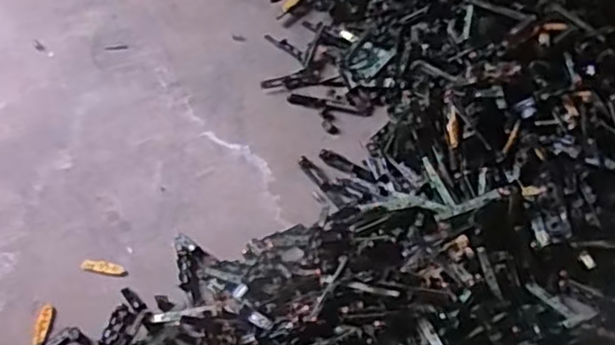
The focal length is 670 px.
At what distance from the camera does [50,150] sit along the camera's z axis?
107.6cm

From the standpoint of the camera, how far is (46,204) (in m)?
1.000

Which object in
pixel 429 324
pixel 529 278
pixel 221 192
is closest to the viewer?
pixel 429 324

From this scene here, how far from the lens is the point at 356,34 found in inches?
47.34

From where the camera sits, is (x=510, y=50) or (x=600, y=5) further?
(x=600, y=5)

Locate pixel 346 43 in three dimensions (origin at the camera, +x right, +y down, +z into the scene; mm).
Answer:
(67, -222, 1191)

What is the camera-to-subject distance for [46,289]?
897 mm

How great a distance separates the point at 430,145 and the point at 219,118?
351mm

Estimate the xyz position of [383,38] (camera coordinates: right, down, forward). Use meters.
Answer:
(0.124, -0.220, 1.141)

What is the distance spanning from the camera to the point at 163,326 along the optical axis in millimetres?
858

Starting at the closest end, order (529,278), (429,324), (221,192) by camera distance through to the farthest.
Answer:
1. (429,324)
2. (529,278)
3. (221,192)

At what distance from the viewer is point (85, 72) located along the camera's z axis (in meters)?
1.180

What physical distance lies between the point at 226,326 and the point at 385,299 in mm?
208

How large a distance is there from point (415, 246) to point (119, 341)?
422mm

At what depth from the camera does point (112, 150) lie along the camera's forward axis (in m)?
1.068

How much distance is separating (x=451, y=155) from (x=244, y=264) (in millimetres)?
341

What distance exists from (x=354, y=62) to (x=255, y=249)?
0.397 metres

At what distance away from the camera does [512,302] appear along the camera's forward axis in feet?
2.874

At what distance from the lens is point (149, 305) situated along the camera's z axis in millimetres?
885

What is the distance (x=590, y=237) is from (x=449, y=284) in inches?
7.88

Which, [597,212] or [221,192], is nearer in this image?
[597,212]

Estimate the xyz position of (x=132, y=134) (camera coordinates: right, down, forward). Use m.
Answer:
(-0.286, -0.060, 1.090)

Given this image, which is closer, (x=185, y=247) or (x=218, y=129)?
(x=185, y=247)
